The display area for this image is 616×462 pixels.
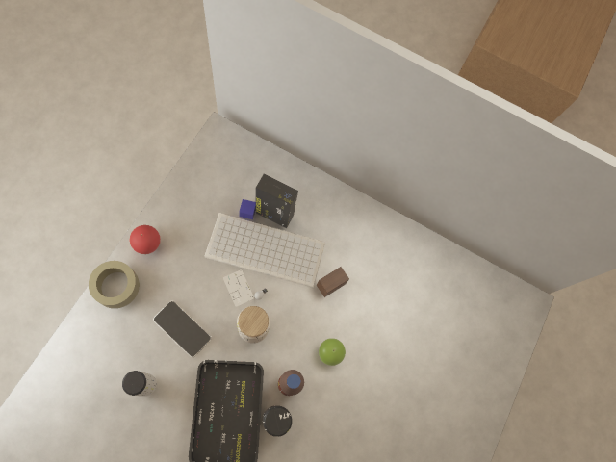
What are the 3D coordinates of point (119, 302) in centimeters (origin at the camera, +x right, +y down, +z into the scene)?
(-46.5, 17.7, 129.5)

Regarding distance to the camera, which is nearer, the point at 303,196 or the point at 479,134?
the point at 479,134

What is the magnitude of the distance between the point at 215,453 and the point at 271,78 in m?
0.918

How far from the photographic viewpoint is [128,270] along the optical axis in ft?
4.336

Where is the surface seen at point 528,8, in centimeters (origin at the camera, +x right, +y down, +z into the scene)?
(96.8, -97.6, 229.6)

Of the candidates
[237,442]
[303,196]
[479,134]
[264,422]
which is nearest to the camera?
[479,134]

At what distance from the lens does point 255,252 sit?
140.3cm

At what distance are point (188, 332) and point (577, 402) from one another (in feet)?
5.085

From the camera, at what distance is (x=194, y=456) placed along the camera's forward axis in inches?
48.99

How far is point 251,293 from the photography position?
1.381 meters

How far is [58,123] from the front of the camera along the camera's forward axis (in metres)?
2.165

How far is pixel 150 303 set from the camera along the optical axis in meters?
1.349

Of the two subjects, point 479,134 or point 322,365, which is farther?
point 322,365

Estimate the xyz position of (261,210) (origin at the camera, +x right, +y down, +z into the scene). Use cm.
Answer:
(-12.6, -5.6, 140.9)

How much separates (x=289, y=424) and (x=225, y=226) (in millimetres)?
540

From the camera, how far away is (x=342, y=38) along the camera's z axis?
103.8 centimetres

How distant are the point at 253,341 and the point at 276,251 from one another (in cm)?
25.0

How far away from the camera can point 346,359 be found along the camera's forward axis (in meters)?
1.351

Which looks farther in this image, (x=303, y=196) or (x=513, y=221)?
(x=303, y=196)

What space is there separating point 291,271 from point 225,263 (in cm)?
17.6

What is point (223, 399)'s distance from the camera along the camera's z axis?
4.232 ft

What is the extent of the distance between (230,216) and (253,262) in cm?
14.5

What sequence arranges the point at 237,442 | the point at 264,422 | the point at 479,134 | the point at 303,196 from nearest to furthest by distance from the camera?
the point at 479,134
the point at 264,422
the point at 237,442
the point at 303,196
